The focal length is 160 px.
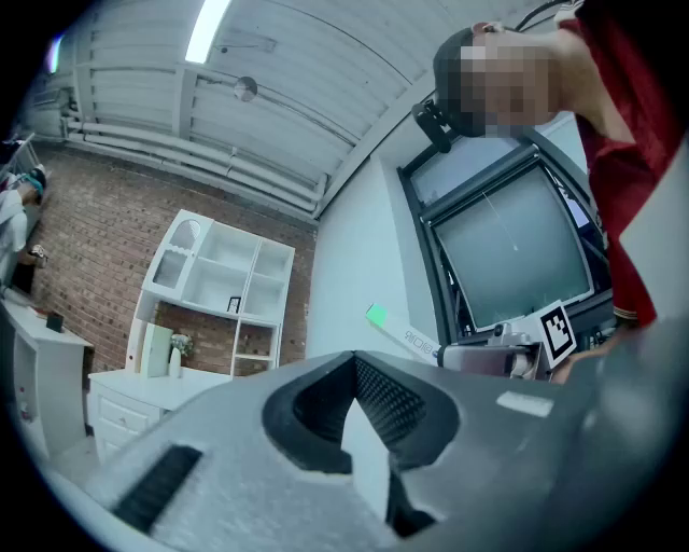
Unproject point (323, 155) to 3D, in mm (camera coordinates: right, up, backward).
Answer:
(-253, 1275, -1511)

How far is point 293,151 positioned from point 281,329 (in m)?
1.739

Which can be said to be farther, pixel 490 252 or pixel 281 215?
pixel 281 215

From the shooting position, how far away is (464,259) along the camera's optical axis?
0.888m

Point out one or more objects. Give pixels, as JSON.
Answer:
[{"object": "box", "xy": [401, 329]}]

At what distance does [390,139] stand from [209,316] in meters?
2.145

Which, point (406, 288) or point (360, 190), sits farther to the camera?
point (360, 190)

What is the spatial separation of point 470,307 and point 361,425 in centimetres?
89.0

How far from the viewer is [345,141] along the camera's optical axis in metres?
1.387

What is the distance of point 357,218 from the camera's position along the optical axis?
4.084 feet

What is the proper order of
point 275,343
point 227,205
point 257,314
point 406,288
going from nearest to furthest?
point 406,288, point 275,343, point 257,314, point 227,205

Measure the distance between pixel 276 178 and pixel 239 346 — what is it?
151.7 centimetres

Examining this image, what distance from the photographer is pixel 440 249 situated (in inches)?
36.45

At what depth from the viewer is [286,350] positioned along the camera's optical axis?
1.307 m

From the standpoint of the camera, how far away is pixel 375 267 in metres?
0.930

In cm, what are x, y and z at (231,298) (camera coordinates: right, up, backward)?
(-92.0, -18.8, -113.8)

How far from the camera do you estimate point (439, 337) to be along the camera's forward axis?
0.705 meters

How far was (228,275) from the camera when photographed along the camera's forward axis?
1.131 m
